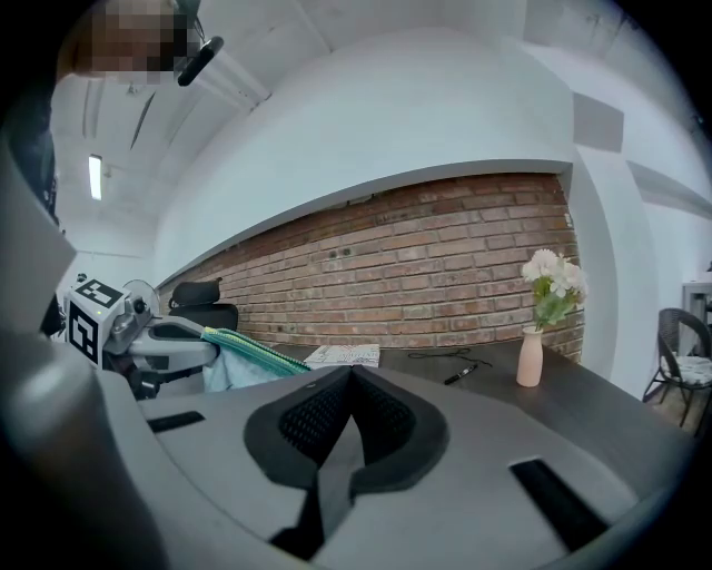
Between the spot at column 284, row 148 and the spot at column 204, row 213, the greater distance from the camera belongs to the spot at column 204, row 213.
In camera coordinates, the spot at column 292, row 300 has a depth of 0.872 m.
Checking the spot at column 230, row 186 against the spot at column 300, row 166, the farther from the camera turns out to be the spot at column 230, row 186.
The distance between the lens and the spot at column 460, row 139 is 0.452 m.
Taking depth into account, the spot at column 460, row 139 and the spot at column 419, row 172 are 0.212 m apart.
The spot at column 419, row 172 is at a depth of 0.531 m.
